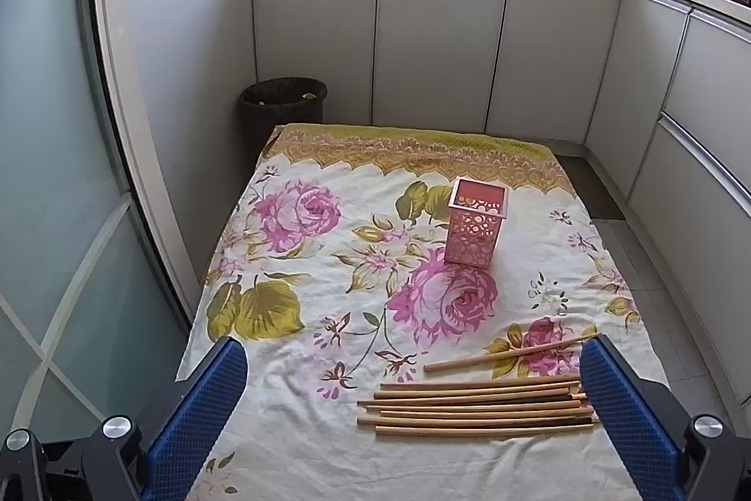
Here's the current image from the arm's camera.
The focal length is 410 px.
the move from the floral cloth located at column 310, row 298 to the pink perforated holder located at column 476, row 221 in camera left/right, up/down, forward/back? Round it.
22 cm to the right, 10 cm up, 2 cm forward.

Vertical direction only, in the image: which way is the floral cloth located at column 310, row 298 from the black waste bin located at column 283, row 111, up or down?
Down.

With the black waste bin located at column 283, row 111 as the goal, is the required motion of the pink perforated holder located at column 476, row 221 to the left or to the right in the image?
Left.

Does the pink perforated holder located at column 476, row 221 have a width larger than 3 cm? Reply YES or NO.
YES.

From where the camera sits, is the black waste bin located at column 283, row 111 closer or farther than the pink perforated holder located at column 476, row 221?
Farther.

